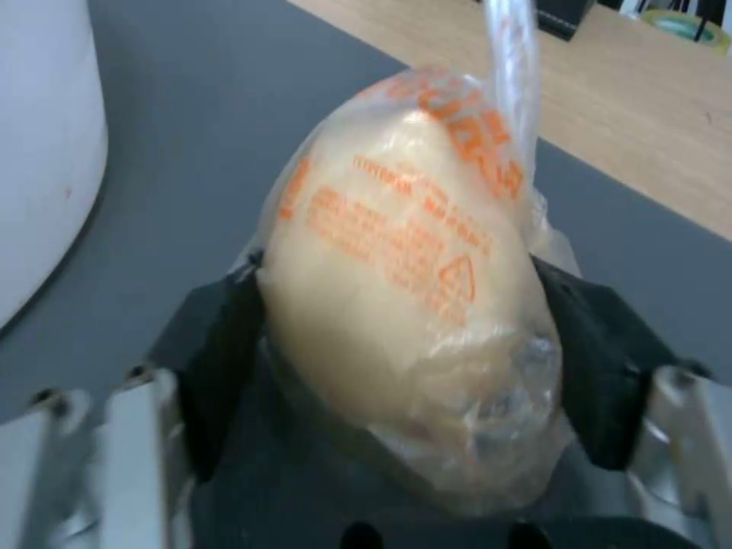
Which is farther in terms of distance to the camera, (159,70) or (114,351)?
(159,70)

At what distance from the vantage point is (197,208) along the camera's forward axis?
0.141 metres

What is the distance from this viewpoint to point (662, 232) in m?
0.162

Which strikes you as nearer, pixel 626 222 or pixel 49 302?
pixel 49 302

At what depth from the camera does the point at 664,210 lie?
6.74 inches

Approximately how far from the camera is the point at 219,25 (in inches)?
8.62

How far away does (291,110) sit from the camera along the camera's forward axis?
0.181m

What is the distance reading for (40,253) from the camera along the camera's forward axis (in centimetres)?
11.5

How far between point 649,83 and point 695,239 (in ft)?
0.423

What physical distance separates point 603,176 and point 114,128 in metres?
0.227

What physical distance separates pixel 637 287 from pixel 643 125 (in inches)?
4.52

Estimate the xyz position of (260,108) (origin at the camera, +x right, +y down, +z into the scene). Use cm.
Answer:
(-5.2, -6.1, 17.9)

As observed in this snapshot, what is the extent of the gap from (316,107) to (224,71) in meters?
0.053

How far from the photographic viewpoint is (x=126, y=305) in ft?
0.382

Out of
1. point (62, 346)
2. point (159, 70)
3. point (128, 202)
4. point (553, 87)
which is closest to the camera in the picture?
point (62, 346)

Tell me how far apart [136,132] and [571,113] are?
0.743 ft

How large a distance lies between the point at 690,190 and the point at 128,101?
27.7cm

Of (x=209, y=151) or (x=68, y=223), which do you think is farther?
(x=209, y=151)

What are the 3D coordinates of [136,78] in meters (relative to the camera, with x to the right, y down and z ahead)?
(-0.114, -0.073, 0.181)

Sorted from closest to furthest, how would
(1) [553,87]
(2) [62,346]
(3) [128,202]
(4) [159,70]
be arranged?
(2) [62,346], (3) [128,202], (4) [159,70], (1) [553,87]

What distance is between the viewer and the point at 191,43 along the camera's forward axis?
20.5cm

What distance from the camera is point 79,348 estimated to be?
4.25 inches

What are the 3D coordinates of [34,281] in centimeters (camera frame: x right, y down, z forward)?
(-10.4, 0.2, 11.4)
